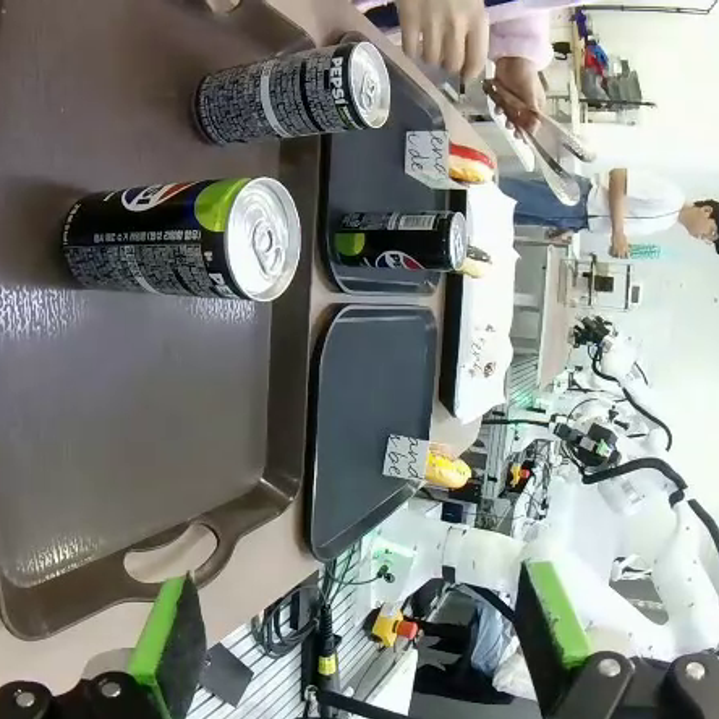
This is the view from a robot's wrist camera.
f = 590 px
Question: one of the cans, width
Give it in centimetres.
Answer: I'd put it at 4.8cm.

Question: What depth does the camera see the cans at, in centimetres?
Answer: About 22.4cm.

